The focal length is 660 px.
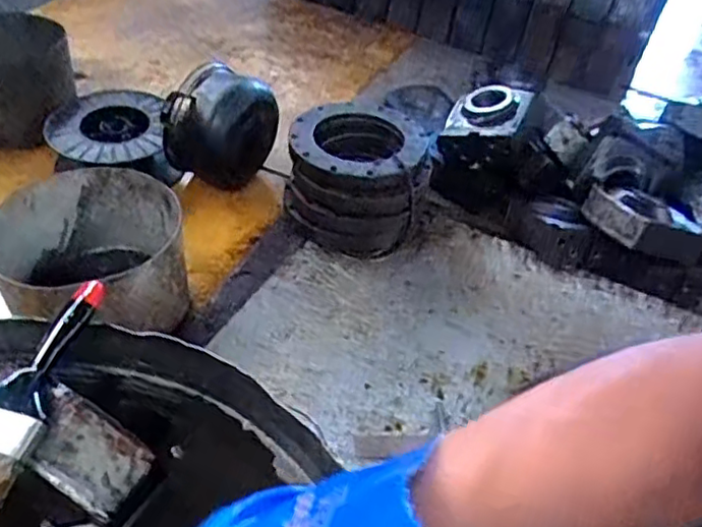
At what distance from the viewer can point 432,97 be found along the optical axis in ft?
5.872

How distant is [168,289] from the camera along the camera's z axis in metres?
1.014

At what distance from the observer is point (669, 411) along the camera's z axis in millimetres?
306

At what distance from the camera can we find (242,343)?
3.483 feet

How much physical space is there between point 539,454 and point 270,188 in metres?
1.162

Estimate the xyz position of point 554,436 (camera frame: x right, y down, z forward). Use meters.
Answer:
(0.094, 0.080, 0.304)

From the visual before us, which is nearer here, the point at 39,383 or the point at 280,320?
the point at 39,383

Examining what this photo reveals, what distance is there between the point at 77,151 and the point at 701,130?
1.482m

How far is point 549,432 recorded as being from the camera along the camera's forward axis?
1.003 ft

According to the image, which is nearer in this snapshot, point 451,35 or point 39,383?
point 39,383

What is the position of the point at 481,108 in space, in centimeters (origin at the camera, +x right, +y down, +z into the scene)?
(29.5, -35.0, 149.0)

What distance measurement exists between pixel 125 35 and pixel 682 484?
185.1 cm

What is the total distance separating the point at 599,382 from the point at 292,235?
950 mm

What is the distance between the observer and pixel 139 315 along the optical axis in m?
0.967

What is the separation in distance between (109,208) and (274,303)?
0.325 m

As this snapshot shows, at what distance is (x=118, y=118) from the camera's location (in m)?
1.350

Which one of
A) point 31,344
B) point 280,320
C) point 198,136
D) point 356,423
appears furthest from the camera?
point 198,136

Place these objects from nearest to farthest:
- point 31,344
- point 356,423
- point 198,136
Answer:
point 31,344
point 356,423
point 198,136

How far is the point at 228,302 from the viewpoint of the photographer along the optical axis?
3.722ft

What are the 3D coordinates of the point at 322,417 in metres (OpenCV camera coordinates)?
(-0.043, 0.230, 0.989)

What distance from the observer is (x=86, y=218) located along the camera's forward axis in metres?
1.137

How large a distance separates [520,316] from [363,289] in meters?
0.302

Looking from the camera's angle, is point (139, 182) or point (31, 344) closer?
point (31, 344)
